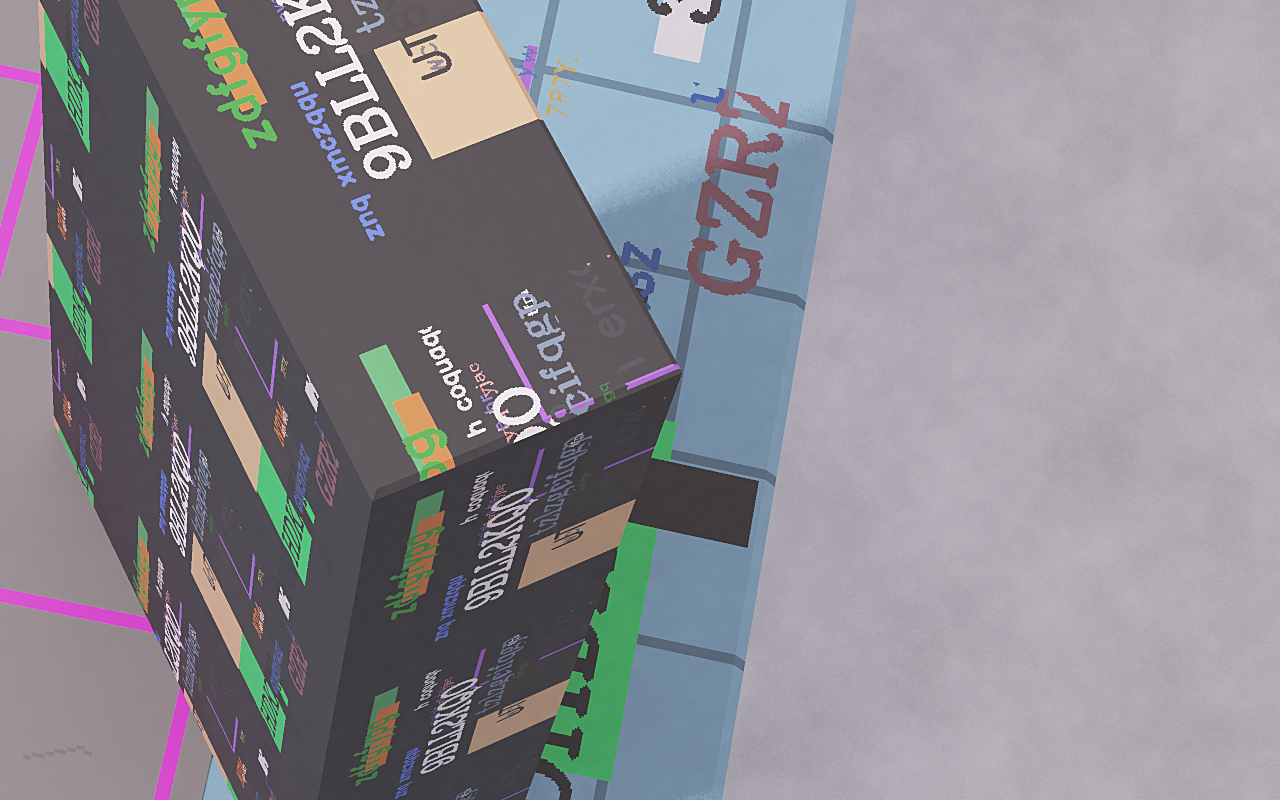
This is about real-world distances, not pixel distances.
Q: distance between pixel <251, 660> and pixel <579, 535>? Tell me briefly.
7.2 cm

Measure how far pixel <62, 490> and pixel <550, 183> are from each other. Tell me briefly.
~18.0 cm

the depth at pixel <577, 558>? Tell me briefly.
40.7 cm.

Estimate depth: pixel <251, 660>. Tell me briefly.
That's 45.3 cm.

